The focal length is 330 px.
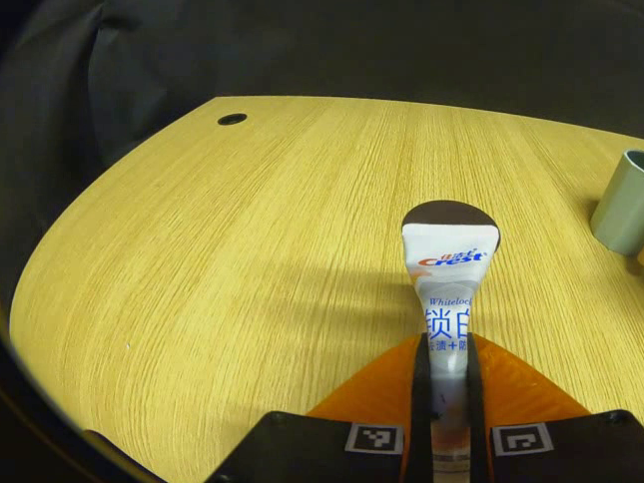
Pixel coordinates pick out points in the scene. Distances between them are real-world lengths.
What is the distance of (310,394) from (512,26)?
0.720 meters

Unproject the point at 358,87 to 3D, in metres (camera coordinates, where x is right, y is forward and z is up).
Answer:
(0.057, 0.628, 0.379)

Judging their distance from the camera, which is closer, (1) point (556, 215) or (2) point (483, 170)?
(1) point (556, 215)

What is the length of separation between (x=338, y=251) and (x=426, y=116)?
38.9 cm

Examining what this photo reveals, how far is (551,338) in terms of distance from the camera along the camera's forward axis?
18.1 centimetres

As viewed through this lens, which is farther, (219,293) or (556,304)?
(219,293)

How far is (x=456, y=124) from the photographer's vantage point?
0.483 metres

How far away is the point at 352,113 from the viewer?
53.8 cm

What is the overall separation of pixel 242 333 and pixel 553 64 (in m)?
0.739

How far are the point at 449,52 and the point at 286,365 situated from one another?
2.161ft

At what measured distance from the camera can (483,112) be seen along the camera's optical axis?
53.5cm

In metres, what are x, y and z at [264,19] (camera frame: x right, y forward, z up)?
(-0.187, 0.540, 0.517)

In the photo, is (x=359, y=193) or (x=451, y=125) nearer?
(x=359, y=193)

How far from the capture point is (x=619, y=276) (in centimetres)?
20.2

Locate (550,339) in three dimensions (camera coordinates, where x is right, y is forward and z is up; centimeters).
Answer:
(15.7, 18.1, -9.0)

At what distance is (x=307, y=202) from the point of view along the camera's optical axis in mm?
344

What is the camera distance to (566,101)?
1.574 ft

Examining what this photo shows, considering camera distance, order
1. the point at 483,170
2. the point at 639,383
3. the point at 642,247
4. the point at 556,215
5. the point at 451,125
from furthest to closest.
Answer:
1. the point at 451,125
2. the point at 483,170
3. the point at 556,215
4. the point at 642,247
5. the point at 639,383

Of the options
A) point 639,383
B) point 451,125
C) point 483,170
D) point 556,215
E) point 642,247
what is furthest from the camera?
point 451,125

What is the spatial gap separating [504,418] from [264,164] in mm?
406

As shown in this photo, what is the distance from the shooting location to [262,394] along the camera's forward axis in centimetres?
19.7

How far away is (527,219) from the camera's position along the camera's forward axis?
0.281 metres

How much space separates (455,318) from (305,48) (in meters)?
0.690
